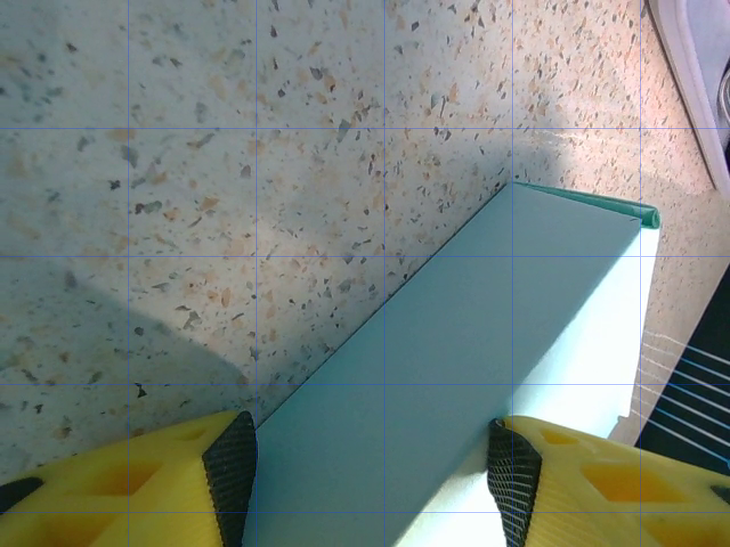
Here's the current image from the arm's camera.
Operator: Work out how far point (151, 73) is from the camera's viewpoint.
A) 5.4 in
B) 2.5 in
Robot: B
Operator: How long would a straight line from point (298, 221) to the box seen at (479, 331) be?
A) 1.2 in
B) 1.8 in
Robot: B
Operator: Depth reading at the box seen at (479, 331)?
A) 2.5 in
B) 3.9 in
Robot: B
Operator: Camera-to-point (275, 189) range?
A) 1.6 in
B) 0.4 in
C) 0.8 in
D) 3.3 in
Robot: D
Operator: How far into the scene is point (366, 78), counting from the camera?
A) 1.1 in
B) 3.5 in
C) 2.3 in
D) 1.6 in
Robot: B
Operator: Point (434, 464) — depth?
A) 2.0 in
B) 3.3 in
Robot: B
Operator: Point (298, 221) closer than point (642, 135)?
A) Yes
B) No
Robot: A
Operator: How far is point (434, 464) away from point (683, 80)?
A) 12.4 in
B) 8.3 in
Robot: B
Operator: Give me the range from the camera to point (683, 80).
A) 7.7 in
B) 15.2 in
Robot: A
